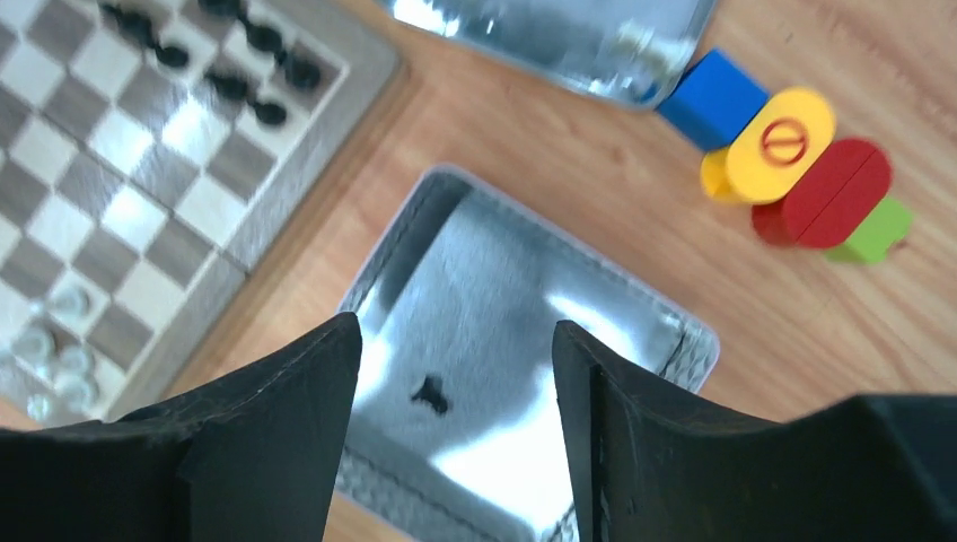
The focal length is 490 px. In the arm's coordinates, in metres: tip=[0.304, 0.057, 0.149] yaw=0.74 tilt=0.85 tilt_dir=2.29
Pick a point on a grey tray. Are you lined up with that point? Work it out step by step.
Grey tray: pixel (476, 273)
Spot straight below the gripper: (463, 293)
Offset right in the picture: about 0.009 m
Offset up in the picture: about 0.011 m
Picture right, in the arm's axes = (cos(yaw), sin(yaw)) = (cos(0.74), sin(0.74)) = (0.738, 0.674)
Picture up, in the arm's axes = (-sin(yaw), cos(yaw)) = (-0.674, 0.738)
Move = offset right * picture right + offset up * picture up = 0.009 * (0.738, 0.674) + 0.011 * (-0.674, 0.738) = (-0.001, 0.014) m
Goal = tip + move = (0.304, 0.057) + (-0.001, 0.014) = (0.303, 0.071) m
Length of the move = sqrt((-0.001)^2 + 0.014^2) = 0.014 m
Lined up (within 0.02 m)? 0.014 < 0.02, so yes
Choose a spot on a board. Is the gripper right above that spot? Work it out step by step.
Board: pixel (154, 185)
Spot straight below the gripper: (463, 293)
Offset right in the picture: about -0.167 m
Offset up in the picture: about 0.062 m
Picture right, in the arm's axes = (cos(yaw), sin(yaw)) = (cos(0.74), sin(0.74)) = (0.738, 0.674)
Picture up, in the arm's axes = (-sin(yaw), cos(yaw)) = (-0.674, 0.738)
Move = offset right * picture right + offset up * picture up = -0.167 * (0.738, 0.674) + 0.062 * (-0.674, 0.738) = (-0.165, -0.067) m
Goal = tip + move = (0.304, 0.057) + (-0.165, -0.067) = (0.139, -0.010) m
Length of the move = sqrt((-0.165)^2 + (-0.067)^2) = 0.178 m
Lined up (within 0.02 m)? 0.178 >= 0.02, so no
